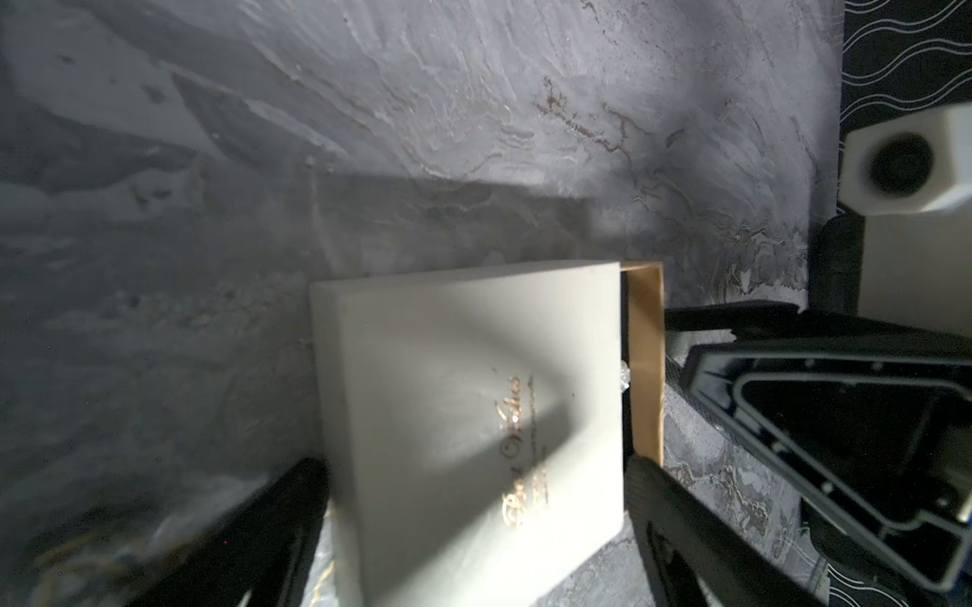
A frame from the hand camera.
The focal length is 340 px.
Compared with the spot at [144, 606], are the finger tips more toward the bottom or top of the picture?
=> top
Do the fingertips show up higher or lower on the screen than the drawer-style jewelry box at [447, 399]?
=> lower
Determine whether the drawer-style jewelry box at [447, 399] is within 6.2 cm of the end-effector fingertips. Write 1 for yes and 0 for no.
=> 1
